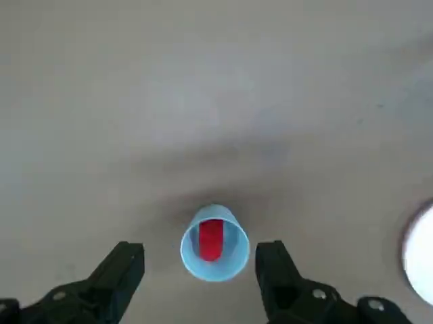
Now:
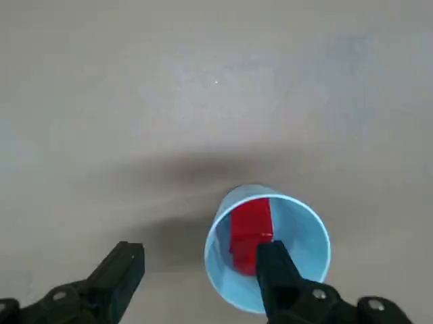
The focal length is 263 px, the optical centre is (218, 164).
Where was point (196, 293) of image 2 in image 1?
[183, 274]
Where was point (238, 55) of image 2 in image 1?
[201, 123]
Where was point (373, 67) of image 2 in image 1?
[288, 126]
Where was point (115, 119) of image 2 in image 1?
[125, 167]
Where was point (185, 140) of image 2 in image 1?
[170, 178]
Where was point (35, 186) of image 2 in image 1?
[76, 211]
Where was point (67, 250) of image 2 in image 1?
[98, 250]
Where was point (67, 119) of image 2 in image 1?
[95, 168]
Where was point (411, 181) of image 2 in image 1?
[318, 197]
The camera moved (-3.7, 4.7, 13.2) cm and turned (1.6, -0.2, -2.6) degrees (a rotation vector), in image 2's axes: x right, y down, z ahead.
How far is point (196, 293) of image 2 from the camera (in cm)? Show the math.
Match in image 1: (183, 274)
Lens distortion: small
Without the rotation = (183, 274) rotated by (-1.6, 0.2, 2.6) degrees = (178, 281)
Parallax in x = 178 − 196 = -18 px
Pixels from centre = 178 − 218 = -40 px
Depth = (focal length × move right − pixels from centre × move ahead) / parallax = (263 × (-3.7) − (-40) × 13.2) / (-18) = (-973.1 − (-528)) / (-18) = -445.1 / (-18) = 24.7 cm
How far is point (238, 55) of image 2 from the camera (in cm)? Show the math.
Match in image 1: (201, 123)
Lens distortion: small
Without the rotation = (201, 123) rotated by (-1.6, 0.2, 2.6) degrees = (204, 130)
Parallax in y = 130 − 55 = 75 px
Pixels from centre = 130 − 164 = -34 px
Depth = (focal length × move down − pixels from centre × move ahead) / parallax = (263 × 4.7 − (-34) × 13.2) / 75 = (1236.1 − (-448.8)) / 75 = 1684.9 / 75 = 22.5 cm
